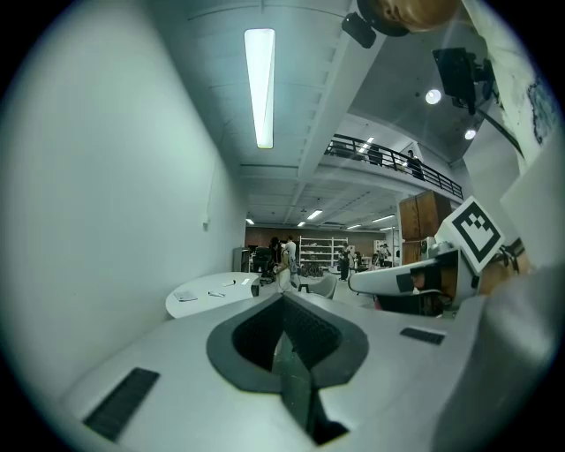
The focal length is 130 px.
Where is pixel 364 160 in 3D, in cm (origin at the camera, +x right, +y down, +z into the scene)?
(193.3, -156.4, 261.5)

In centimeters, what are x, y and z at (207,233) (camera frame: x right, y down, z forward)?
(-79.1, 6.7, 131.9)

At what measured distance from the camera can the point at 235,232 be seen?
236.6 cm

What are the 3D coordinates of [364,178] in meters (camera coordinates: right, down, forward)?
(1.711, -1.002, 2.397)

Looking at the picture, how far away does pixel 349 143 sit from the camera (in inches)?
106.68

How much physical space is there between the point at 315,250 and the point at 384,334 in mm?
5399

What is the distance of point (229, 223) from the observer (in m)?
2.053

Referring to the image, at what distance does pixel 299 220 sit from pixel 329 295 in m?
4.075

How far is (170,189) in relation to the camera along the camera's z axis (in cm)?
73.2

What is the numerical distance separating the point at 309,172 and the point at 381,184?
5.625ft

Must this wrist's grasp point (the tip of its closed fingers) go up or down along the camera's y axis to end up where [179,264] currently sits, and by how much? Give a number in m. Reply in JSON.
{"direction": "down", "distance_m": 0.233}

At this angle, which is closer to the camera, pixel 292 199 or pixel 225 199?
pixel 225 199

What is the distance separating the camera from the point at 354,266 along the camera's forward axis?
14.342 feet

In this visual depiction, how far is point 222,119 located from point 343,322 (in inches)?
77.84

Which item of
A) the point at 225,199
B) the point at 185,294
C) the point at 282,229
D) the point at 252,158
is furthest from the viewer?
the point at 282,229

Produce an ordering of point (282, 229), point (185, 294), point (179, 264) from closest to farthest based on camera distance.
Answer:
point (185, 294) < point (179, 264) < point (282, 229)

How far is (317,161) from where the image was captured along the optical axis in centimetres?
184.7

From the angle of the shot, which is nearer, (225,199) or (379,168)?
(225,199)

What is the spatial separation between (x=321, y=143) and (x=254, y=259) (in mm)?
3950

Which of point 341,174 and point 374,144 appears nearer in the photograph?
point 341,174

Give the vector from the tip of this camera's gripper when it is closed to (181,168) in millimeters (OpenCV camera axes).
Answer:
(-745, -492, 694)

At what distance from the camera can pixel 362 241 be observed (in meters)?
5.087

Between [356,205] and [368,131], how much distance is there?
2198 mm

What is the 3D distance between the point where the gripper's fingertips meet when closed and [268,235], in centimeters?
532.0

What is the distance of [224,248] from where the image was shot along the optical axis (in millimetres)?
1858

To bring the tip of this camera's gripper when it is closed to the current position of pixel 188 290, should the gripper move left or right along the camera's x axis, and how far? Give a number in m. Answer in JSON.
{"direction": "left", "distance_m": 0.668}

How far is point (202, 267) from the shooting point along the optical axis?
1.219 m
